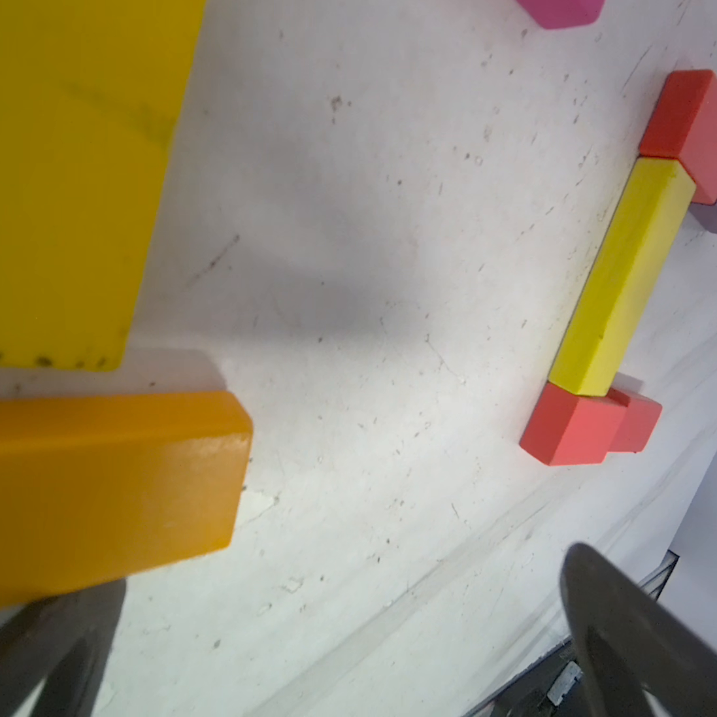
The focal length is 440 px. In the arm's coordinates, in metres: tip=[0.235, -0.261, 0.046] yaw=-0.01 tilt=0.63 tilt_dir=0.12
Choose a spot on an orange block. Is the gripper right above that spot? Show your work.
Orange block: at (15, 510)
Where the gripper would land: (281, 483)
Offset right in the picture ~ -0.050 m
Offset up in the picture ~ 0.032 m (measured parallel to the ground, though from here the point appears below the landing spot)
Picture right, in the arm's axes = (cos(yaw), sin(yaw)) = (cos(-0.01), sin(-0.01)) = (1.000, -0.010)
Picture up, in the arm's axes = (-sin(yaw), cos(yaw)) = (0.010, 1.000)
Move = offset right * picture right + offset up * picture up = -0.050 * (1.000, -0.010) + 0.032 * (0.010, 1.000) = (-0.050, 0.033) m
Goal = tip + move = (0.235, -0.261) + (-0.050, 0.033) = (0.185, -0.228) m
Distance to move = sqrt((-0.050)**2 + 0.033**2) = 0.060 m
Lined up (within 0.02 m)? 0.060 >= 0.02, so no
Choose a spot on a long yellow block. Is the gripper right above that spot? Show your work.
Long yellow block: at (29, 136)
Where the gripper would land: (281, 483)
Offset right in the picture ~ -0.038 m
Offset up in the picture ~ 0.082 m
Picture right, in the arm's axes = (cos(yaw), sin(yaw)) = (cos(-0.01), sin(-0.01)) = (1.000, -0.010)
Picture up, in the arm's axes = (-sin(yaw), cos(yaw)) = (0.010, 1.000)
Move = offset right * picture right + offset up * picture up = -0.038 * (1.000, -0.010) + 0.082 * (0.010, 1.000) = (-0.037, 0.082) m
Goal = tip + move = (0.235, -0.261) + (-0.037, 0.082) = (0.198, -0.179) m
Distance to move = sqrt((-0.037)**2 + 0.082**2) = 0.090 m
Lined up (within 0.02 m)? 0.090 >= 0.02, so no
